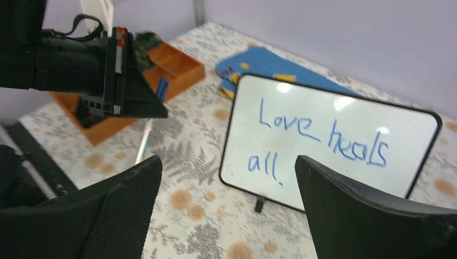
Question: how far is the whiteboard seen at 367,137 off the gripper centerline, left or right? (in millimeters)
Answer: 203 millimeters to the right to line up with the whiteboard seen at 367,137.

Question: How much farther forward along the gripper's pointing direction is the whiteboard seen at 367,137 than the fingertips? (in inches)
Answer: Around 5.2 inches to go.

